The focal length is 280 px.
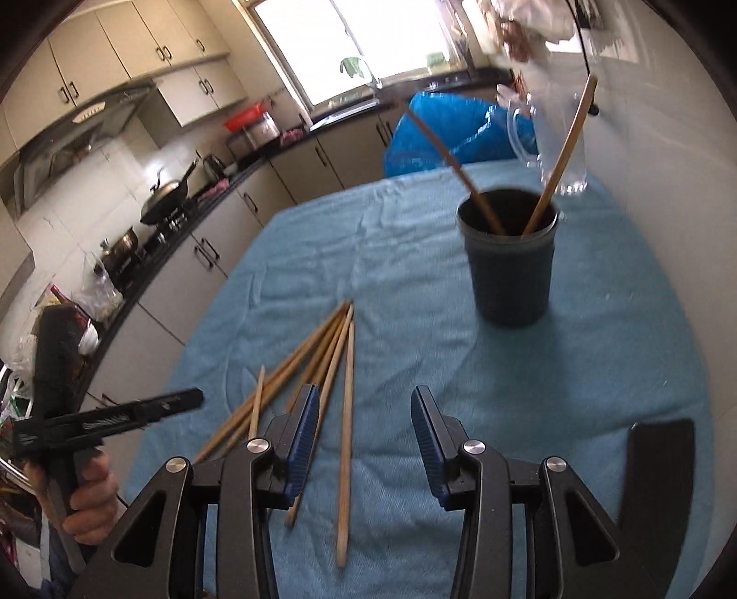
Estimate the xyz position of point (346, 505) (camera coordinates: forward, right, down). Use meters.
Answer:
(0.179, -0.013, 0.141)

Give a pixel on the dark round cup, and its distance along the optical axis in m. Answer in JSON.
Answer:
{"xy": [509, 272], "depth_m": 0.180}

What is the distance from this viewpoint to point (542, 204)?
0.550 ft

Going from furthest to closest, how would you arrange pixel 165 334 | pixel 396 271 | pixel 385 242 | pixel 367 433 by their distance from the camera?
pixel 165 334, pixel 385 242, pixel 396 271, pixel 367 433

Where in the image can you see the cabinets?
[137, 41]

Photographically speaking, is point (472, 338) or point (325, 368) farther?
point (325, 368)

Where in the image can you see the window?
(363, 46)

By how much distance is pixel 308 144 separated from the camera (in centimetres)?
134.4

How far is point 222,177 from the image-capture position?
5.029ft

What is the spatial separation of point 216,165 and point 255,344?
5.883 feet

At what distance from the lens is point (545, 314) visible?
0.723 ft

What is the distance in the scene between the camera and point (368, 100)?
140.7 cm

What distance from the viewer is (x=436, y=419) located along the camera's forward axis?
0.092 meters

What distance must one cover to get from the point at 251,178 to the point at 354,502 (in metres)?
1.606

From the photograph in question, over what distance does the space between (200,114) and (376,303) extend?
184.5cm

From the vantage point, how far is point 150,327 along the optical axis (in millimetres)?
845

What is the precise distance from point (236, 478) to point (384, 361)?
0.207 metres

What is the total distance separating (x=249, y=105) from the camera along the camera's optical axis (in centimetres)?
158.2

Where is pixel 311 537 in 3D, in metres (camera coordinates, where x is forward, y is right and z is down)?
(0.172, -0.041, 0.173)

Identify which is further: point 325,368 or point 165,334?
point 165,334
